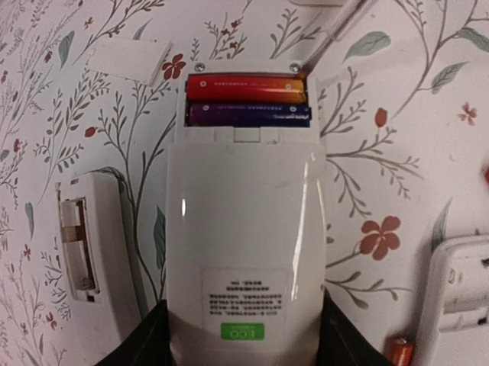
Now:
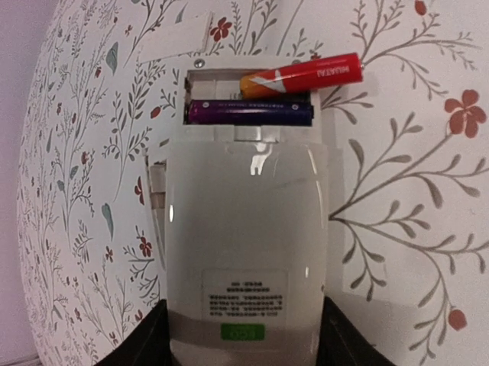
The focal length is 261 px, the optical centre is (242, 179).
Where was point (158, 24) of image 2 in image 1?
[117, 31]
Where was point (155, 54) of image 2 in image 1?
[104, 66]
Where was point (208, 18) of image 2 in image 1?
[165, 48]
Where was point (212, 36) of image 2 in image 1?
[162, 71]
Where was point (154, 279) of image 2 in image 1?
[66, 291]
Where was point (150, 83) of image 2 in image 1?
[92, 97]
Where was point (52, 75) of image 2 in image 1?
[7, 34]
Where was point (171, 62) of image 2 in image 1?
[117, 82]
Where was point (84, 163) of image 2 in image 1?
[15, 151]
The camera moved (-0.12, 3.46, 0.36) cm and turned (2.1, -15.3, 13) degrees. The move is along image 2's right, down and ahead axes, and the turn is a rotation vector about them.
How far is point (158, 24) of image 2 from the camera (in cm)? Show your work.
In image 1: (117, 31)
Lens distortion: too large to triangulate
Depth by eye ≈ 15.3 cm
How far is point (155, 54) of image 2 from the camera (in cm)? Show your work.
In image 1: (104, 66)
Lens distortion: too large to triangulate
Depth by eye ≈ 15.2 cm
